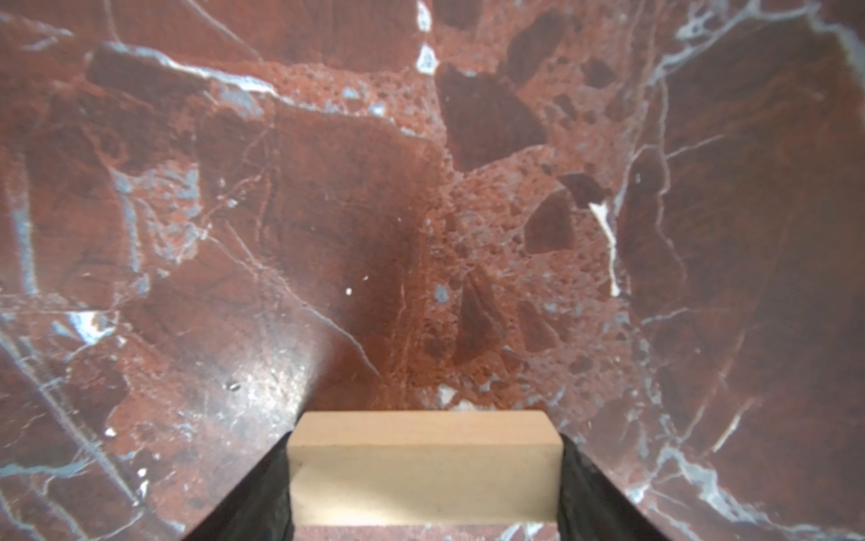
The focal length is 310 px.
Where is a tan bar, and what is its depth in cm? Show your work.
Pixel: (385, 468)
Endpoints: (290, 469), (560, 467)
Apparent span = √((560 - 290)² + (469 - 467)²) = 270 px
Actual span ≈ 7.5 cm
Depth = focal length × actual span / apparent span = 310 × 7.5 / 270 = 8.6 cm
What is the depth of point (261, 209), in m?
0.086
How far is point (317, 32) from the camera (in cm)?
7.8
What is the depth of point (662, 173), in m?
0.085
